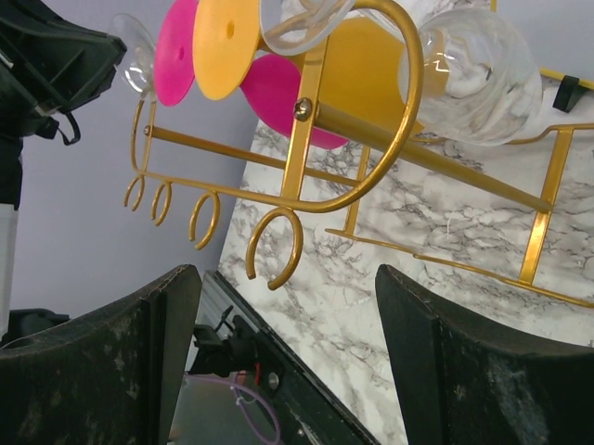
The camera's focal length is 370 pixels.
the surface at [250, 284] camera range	0.78 meters
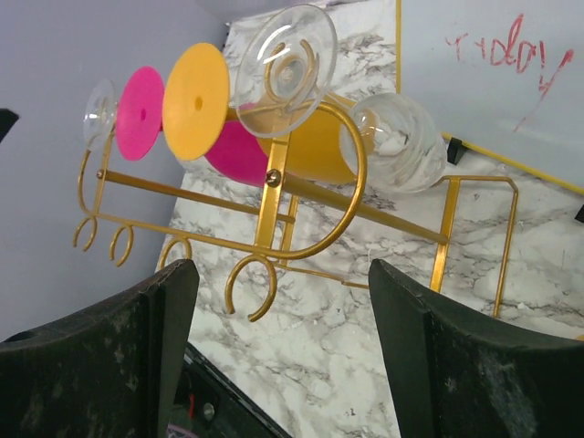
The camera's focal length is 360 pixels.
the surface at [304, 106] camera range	0.17 meters
